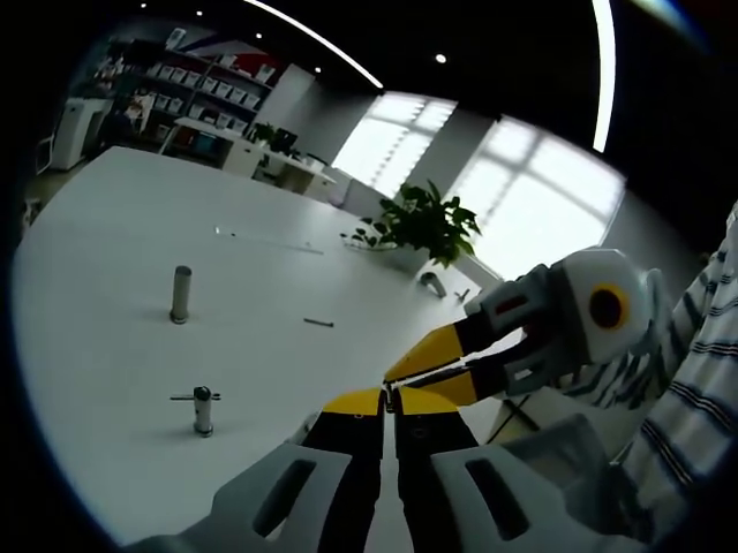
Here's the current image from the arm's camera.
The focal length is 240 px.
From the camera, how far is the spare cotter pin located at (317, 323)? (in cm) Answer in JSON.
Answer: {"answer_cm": 37.2}
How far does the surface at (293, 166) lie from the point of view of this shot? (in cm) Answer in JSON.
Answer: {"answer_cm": 331.3}
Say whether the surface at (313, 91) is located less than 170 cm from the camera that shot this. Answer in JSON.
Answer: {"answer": false}
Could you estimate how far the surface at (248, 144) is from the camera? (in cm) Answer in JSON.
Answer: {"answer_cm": 208.0}
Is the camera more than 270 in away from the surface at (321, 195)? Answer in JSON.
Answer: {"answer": false}
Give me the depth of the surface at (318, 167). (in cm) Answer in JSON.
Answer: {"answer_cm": 350.7}
